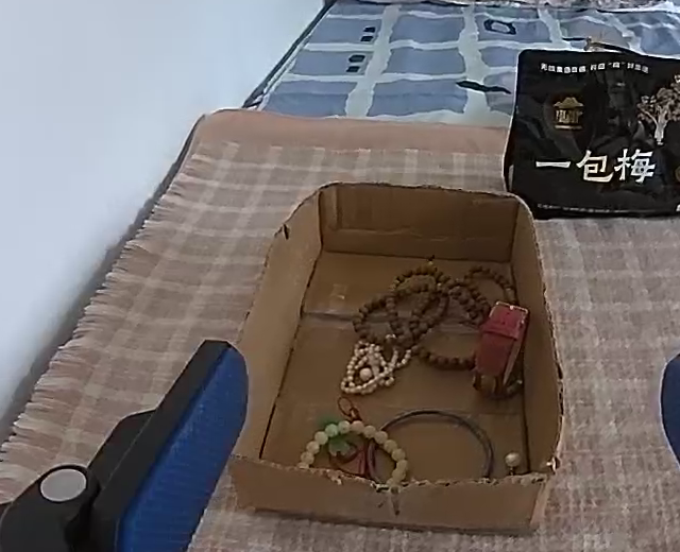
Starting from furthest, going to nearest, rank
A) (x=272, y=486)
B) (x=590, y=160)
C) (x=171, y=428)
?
(x=590, y=160)
(x=272, y=486)
(x=171, y=428)

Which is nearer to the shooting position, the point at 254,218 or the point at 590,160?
the point at 590,160

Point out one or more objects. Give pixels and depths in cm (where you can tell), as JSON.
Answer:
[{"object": "pale bead strand", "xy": [371, 367]}, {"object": "black snack bag", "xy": [636, 150], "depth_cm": 52.3}, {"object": "thin dark bangle", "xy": [440, 436]}, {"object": "shallow cardboard box", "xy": [275, 298], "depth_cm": 43.5}]

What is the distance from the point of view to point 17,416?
1.431 ft

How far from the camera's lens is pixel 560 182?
0.54 meters

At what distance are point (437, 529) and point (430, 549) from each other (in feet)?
0.04

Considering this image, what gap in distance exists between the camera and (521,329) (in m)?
0.38

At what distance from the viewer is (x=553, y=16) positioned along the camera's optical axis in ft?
3.74

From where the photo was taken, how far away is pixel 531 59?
0.50 meters

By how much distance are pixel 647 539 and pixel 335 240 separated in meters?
0.33

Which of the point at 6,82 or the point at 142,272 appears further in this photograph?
the point at 142,272

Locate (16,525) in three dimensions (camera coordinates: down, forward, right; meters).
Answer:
(0.034, 0.074, -0.043)

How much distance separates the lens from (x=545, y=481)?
0.29 meters

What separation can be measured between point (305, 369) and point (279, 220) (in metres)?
0.19

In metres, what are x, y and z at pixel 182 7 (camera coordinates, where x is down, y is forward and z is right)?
(-0.281, 0.653, -0.179)

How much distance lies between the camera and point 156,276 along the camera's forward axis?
52.5cm

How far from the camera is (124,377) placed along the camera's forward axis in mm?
437

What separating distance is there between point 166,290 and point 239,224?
0.10 m
